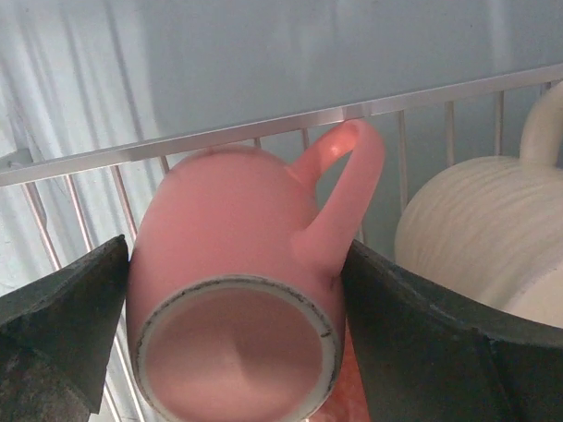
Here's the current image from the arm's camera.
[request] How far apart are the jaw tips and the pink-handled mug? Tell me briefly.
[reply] From the end effector fingertips to the pink-handled mug it is 4.9 cm.
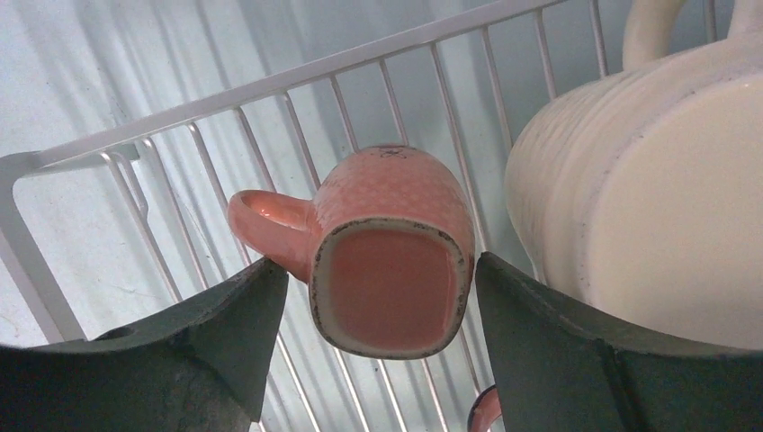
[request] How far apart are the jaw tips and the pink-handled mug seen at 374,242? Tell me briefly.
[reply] From the end effector fingertips to the pink-handled mug seen at 374,242 it is 3.9 cm.
